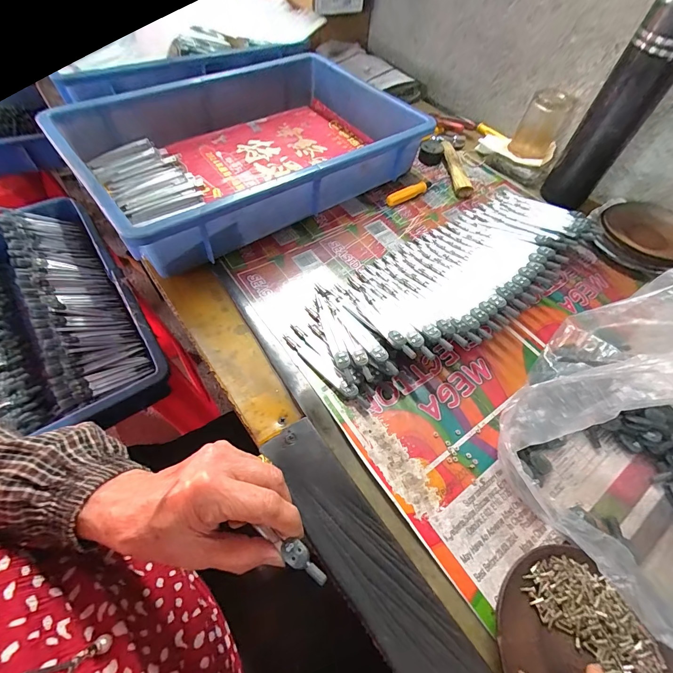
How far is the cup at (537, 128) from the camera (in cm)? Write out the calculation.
Edge pixels: (559, 90), (522, 159)
Real span ≈ 12.2 cm
Span in the image = sqrt((559 - 522)^2 + (159 - 90)^2) = 78 px
Focal length ≈ 340 px
Distance = focal length * real span / span in the image = 340 * 12.2 / 78 = 53.2 cm
